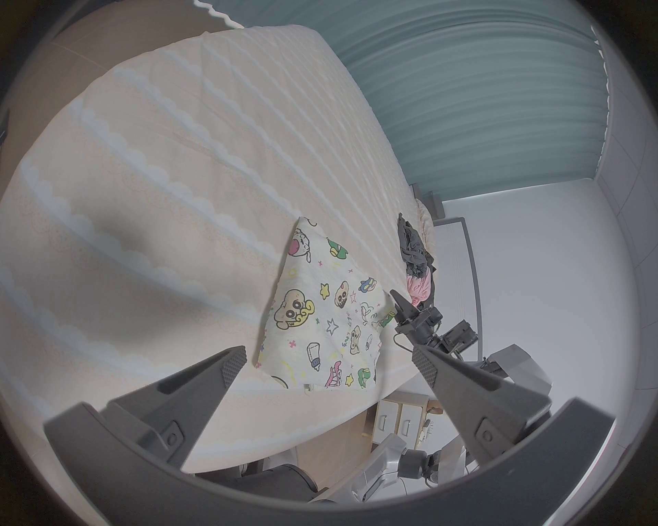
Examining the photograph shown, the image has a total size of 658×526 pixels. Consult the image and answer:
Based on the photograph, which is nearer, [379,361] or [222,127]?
[222,127]

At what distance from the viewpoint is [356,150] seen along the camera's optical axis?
50.6cm

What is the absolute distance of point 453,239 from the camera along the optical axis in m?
1.601

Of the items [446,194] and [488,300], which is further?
[446,194]

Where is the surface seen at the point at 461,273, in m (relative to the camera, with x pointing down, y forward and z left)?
(0.097, 1.441, -1.276)

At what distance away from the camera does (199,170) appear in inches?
5.85

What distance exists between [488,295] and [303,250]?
1.792 m

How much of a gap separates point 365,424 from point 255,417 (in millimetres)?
1619

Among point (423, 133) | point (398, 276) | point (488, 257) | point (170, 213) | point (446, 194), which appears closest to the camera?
point (170, 213)

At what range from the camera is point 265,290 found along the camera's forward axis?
20.1 cm

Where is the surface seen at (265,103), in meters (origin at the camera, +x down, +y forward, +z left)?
(-0.269, 0.226, 0.104)

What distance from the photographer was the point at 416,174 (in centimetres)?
162.4

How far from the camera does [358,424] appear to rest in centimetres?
108.6

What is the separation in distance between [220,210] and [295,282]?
0.376 ft

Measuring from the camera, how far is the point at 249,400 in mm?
153

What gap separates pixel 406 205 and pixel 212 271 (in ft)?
3.894

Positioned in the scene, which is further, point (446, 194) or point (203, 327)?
point (446, 194)

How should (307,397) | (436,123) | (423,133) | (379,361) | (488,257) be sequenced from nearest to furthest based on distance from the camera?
(307,397)
(379,361)
(436,123)
(423,133)
(488,257)

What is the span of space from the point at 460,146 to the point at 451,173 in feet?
1.103

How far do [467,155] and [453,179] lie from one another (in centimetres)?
32.7

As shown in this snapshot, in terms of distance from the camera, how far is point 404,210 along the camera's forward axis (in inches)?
38.54

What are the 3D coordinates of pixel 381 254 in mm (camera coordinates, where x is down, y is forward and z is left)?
(-27, 539, -169)

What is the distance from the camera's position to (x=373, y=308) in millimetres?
370
